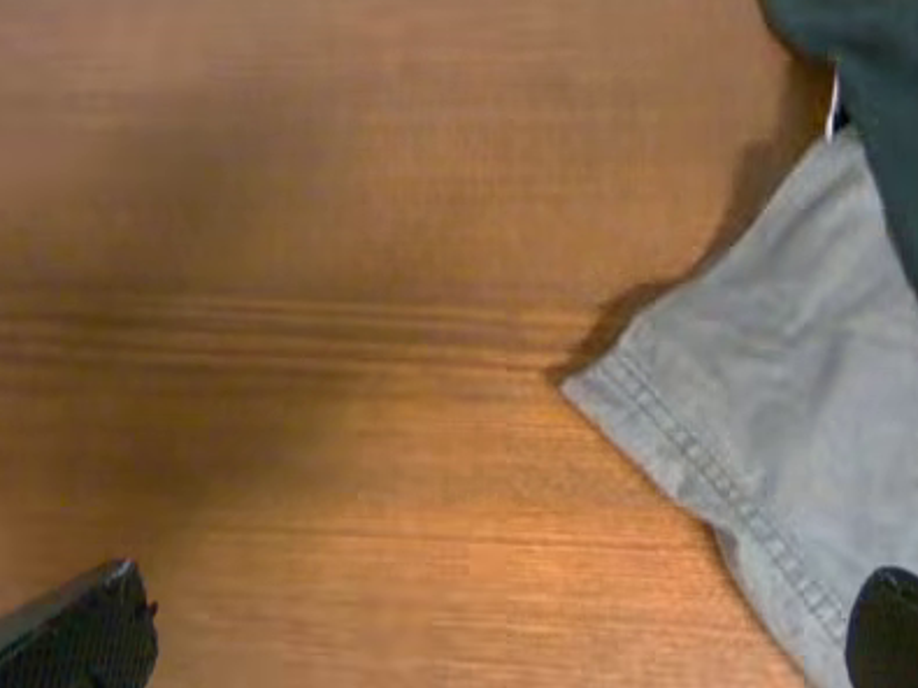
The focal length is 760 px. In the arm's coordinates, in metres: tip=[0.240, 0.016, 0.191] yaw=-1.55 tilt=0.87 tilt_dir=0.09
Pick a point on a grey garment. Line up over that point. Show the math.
Grey garment: at (768, 389)
Where the gripper would land: (545, 657)
Gap right in the image ≈ 0.092 m
Gap up in the image ≈ 0.099 m
Image right, in the arm's axes = (cos(yaw), sin(yaw)) = (cos(-1.55), sin(-1.55)) = (0.021, -1.000)
Image up, in the arm's axes = (-sin(yaw), cos(yaw)) = (1.000, 0.021)
Move = gap right × image right + gap up × image up = 0.092 × (0.021, -1.000) + 0.099 × (1.000, 0.021) = (0.101, -0.090) m
New position = tip + move = (0.240, 0.016) + (0.101, -0.090) = (0.341, -0.074) m
Length of the move = √(0.101² + (-0.090)²) = 0.135 m
Lined up to begin with (within 0.02 m)? 0.135 ≥ 0.02, so no
